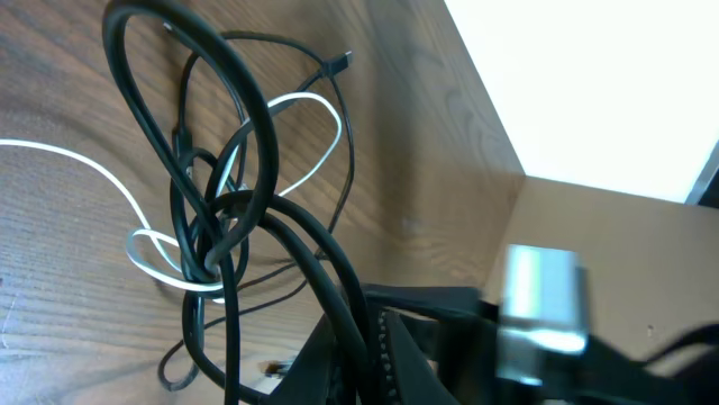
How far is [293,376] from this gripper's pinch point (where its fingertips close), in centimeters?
3.4

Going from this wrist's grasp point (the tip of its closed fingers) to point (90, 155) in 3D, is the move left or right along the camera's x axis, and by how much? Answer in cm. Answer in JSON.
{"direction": "left", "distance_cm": 18.8}

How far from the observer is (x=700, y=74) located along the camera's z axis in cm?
48.5

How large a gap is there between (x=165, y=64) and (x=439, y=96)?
0.41m

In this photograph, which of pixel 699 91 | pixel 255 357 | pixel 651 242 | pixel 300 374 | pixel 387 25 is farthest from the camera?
pixel 651 242

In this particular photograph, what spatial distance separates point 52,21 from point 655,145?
34.06 inches

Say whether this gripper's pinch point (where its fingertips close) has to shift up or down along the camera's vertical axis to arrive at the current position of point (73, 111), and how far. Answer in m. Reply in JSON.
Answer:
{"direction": "up", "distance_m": 0.094}

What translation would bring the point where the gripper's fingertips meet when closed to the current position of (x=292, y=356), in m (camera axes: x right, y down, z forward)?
(-0.088, 0.162, 0.372)

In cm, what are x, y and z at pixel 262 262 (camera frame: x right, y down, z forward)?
(-10.7, 6.4, 39.1)

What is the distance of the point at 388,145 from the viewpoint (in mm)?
511

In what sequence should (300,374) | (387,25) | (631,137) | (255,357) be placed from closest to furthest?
(300,374) < (255,357) < (387,25) < (631,137)

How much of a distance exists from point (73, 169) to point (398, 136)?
0.38m

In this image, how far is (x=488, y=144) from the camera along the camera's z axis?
77.7cm

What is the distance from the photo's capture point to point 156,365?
0.33 metres

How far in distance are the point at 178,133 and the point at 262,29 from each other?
12.0 cm

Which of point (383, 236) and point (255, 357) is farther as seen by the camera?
point (383, 236)

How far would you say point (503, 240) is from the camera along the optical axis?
1011 mm

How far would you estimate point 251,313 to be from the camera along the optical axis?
396mm

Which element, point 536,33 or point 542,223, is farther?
point 542,223

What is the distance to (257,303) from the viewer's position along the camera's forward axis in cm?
40.0

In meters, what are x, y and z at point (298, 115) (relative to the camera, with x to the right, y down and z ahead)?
(-0.066, -0.091, 0.379)

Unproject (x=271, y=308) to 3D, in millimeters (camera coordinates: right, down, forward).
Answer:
(-104, 121, 418)

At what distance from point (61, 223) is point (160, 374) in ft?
0.55

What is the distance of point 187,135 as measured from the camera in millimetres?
296

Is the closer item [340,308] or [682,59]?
[340,308]

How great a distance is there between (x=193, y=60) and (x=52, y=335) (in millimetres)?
228

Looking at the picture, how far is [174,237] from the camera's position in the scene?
0.31 m
